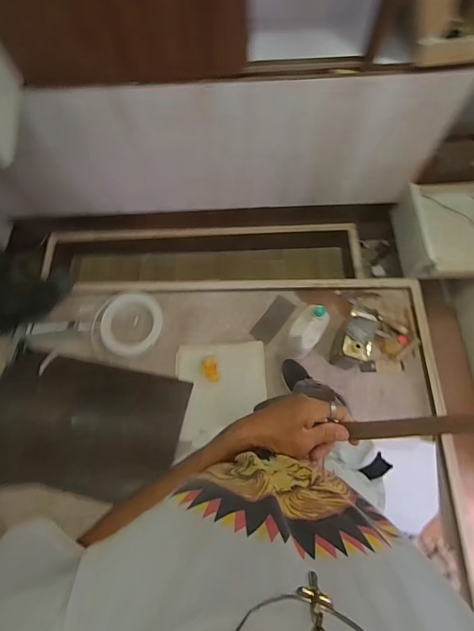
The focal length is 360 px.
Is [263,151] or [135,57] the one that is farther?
[263,151]

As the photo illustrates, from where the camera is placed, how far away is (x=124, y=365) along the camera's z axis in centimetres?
149.7

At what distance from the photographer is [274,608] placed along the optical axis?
0.694 ft

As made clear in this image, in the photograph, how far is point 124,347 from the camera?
1.526 m

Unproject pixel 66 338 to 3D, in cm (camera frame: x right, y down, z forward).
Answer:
(-70.4, 8.4, 151.8)

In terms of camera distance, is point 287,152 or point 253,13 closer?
point 253,13

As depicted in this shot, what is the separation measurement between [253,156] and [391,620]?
138.7cm

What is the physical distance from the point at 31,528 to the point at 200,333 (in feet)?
3.667

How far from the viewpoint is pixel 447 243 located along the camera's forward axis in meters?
1.402

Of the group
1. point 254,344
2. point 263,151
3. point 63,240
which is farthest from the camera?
point 63,240

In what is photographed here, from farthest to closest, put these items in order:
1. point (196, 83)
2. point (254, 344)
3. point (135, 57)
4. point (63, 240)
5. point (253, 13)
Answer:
point (63, 240) → point (254, 344) → point (196, 83) → point (135, 57) → point (253, 13)

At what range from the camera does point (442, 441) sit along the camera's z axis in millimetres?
1361

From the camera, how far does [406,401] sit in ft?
4.763

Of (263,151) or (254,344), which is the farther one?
(254,344)

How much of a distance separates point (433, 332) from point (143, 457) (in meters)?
1.539

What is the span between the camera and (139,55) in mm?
981

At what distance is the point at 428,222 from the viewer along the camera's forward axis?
56.44 inches

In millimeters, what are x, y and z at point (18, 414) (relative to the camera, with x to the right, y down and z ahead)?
(-842, 372, 1451)

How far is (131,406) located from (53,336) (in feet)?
1.445

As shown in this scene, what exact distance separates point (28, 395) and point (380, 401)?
1376 mm

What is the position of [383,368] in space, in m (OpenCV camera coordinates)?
(0.579, 0.200, 1.470)

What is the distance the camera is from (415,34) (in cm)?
87.9

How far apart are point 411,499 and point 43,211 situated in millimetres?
1715
